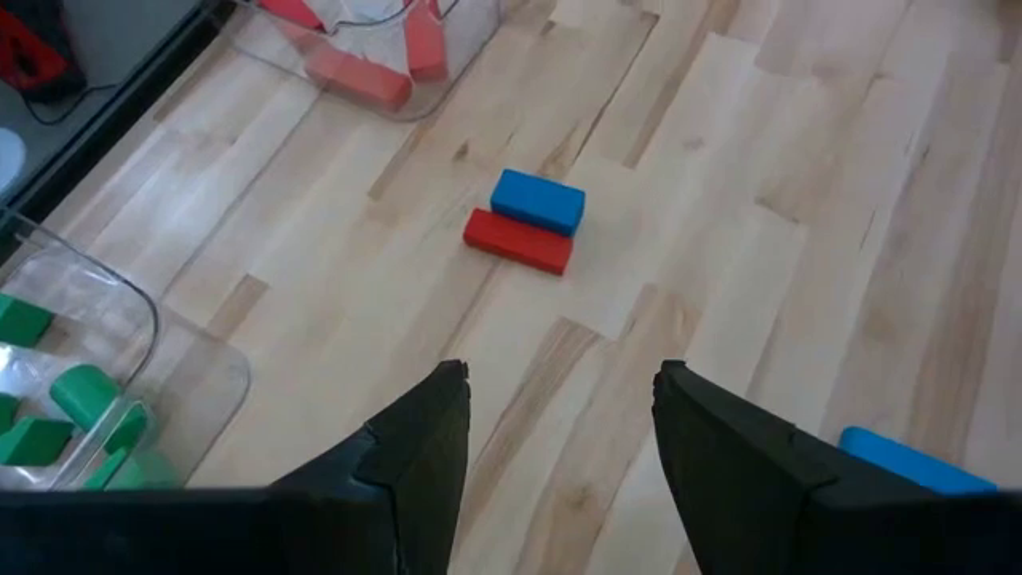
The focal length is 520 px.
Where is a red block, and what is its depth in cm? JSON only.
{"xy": [502, 237], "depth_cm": 36.2}
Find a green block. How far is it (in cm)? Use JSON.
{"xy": [26, 320], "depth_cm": 36.3}
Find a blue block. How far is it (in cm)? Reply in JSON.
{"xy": [530, 198], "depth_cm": 35.6}
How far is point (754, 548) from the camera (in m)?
0.069
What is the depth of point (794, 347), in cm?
33.4
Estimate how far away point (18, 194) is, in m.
0.405
